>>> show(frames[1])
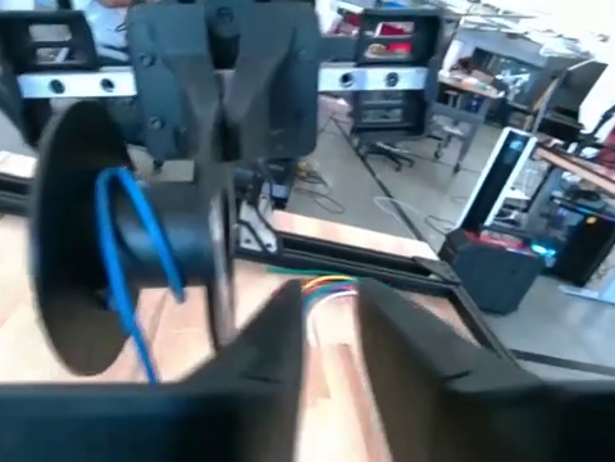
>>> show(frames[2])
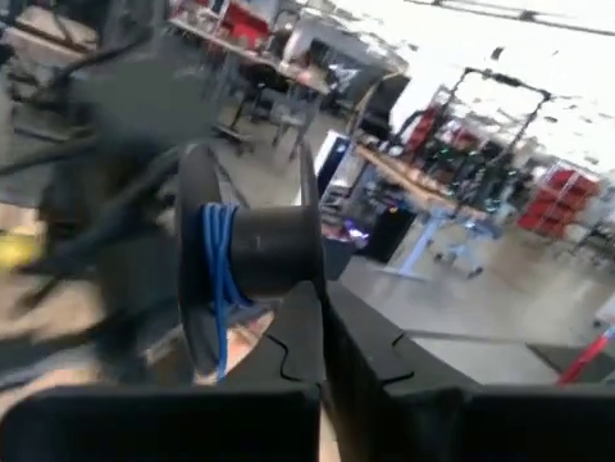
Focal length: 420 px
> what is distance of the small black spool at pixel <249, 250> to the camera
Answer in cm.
11.7
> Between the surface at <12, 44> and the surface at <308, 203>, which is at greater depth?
surface at <12, 44>
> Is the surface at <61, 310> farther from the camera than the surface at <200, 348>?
Yep
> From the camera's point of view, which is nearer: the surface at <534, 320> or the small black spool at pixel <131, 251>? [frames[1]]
small black spool at pixel <131, 251>
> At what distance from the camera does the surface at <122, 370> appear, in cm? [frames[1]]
35.7
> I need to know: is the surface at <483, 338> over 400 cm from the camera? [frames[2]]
Nope
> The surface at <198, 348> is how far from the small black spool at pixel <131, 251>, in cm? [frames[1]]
33.3
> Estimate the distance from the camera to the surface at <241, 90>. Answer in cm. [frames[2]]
487.8
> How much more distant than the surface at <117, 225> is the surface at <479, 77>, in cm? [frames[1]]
451.9
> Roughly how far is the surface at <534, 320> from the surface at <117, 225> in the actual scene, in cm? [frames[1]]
277.5
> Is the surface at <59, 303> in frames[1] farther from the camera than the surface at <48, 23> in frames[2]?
Nope
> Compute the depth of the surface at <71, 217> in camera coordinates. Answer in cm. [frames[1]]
8.6
